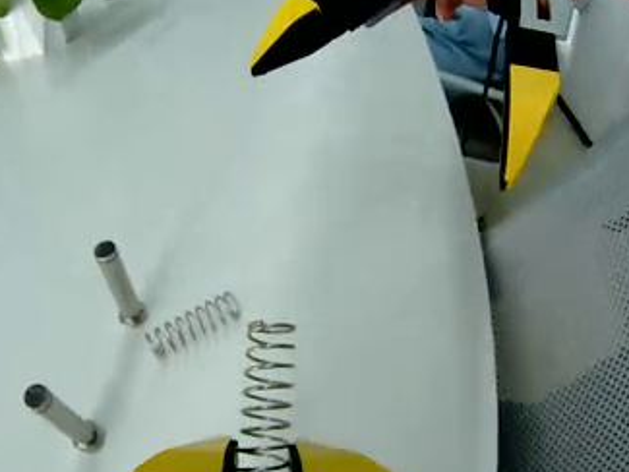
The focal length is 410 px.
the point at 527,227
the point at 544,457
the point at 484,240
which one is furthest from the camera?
the point at 484,240

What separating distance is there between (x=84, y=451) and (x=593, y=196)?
31.8 centimetres

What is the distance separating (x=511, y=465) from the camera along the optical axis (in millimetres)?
200

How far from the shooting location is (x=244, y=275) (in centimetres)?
24.0

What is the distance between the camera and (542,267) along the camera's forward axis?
0.773 ft

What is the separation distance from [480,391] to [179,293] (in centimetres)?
18.3

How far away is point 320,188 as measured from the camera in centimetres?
30.1

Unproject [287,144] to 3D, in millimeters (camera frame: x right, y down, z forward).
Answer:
(-21, -77, 336)

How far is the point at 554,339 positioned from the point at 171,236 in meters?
0.250

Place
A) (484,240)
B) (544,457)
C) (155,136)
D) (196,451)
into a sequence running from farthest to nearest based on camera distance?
(155,136), (484,240), (544,457), (196,451)

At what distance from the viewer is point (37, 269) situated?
8.71 inches

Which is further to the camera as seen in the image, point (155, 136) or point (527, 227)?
point (155, 136)

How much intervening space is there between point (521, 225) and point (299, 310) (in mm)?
166

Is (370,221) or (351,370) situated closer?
(351,370)

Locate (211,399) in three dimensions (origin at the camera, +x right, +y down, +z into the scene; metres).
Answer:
(-0.049, 0.081, 0.186)

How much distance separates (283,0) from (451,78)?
0.439 meters

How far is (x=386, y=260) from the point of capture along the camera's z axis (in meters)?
0.262

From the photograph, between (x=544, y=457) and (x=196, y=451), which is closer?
(x=196, y=451)

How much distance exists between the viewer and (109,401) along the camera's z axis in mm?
175

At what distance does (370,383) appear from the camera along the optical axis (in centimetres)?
20.3

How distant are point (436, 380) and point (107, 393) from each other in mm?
175

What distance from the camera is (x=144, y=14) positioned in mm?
579

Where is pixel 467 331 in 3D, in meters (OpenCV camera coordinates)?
(0.094, 0.056, 0.232)
